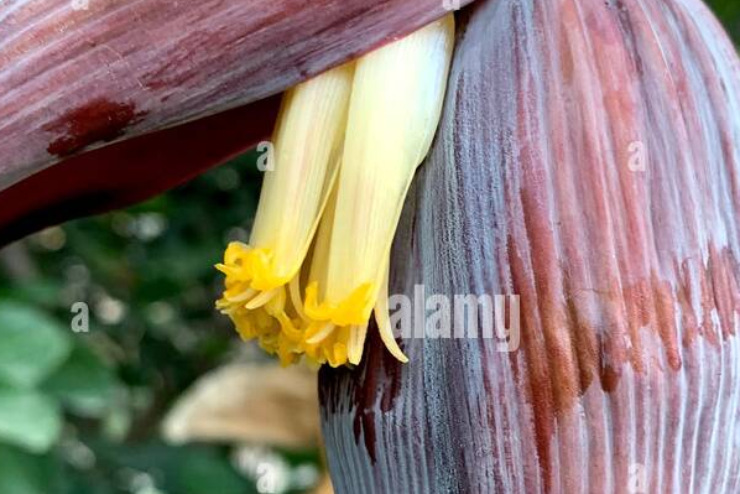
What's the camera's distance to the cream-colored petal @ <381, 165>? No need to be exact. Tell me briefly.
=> The depth is 0.29 metres.
